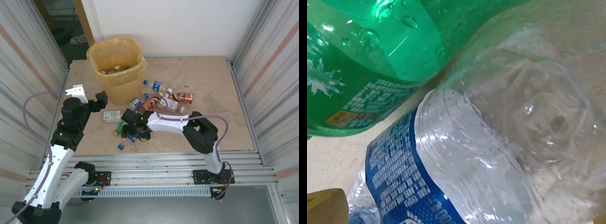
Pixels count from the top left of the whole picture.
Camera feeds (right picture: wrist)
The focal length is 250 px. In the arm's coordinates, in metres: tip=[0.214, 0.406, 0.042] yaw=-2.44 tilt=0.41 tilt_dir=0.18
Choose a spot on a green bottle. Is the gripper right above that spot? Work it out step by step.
Green bottle: pixel (382, 38)
Where the gripper would land: (470, 201)
Gap right in the picture: about -0.015 m
Gap up in the picture: about 0.058 m
Picture right, in the arm's axes = (cos(yaw), sin(yaw)) = (cos(-2.44), sin(-2.44)) = (-0.764, -0.645)
Picture up, in the arm's axes = (-sin(yaw), cos(yaw)) = (0.645, -0.764)
Move = gap right * picture right + gap up * picture up = -0.015 * (-0.764, -0.645) + 0.058 * (0.645, -0.764) = (0.049, -0.035) m
New position = tip + move = (0.214, 0.406) + (0.049, -0.035) = (0.263, 0.371) m
Distance to move = sqrt(0.049^2 + (-0.035)^2) = 0.060 m
Lined up (within 0.02 m)? 0.060 >= 0.02, so no
